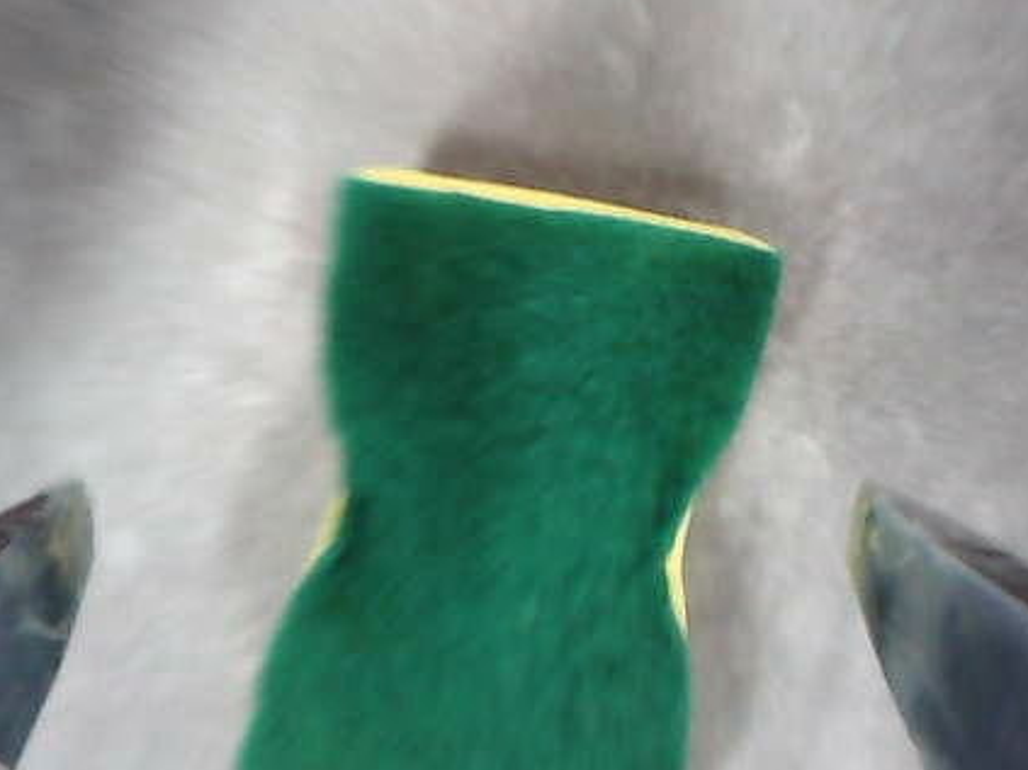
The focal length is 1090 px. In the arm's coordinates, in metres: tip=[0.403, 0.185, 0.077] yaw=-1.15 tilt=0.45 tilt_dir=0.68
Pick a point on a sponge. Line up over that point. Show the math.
Sponge: pixel (545, 353)
Spot straight below the gripper: (496, 489)
Gap right in the image: about 0.007 m
Gap up in the image: about 0.020 m
Image right, in the arm's axes = (cos(yaw), sin(yaw)) = (cos(-1.15), sin(-1.15)) = (0.408, -0.913)
Image up, in the arm's axes = (-sin(yaw), cos(yaw)) = (0.913, 0.408)
Move = gap right * image right + gap up * image up = 0.007 * (0.408, -0.913) + 0.020 * (0.913, 0.408) = (0.021, 0.002) m
Target = tip + move = (0.403, 0.185) + (0.021, 0.002) = (0.424, 0.187) m
Distance to move = sqrt(0.021^2 + 0.002^2) = 0.021 m
Already lined up (within 0.02 m)? 0.021 >= 0.02, so no
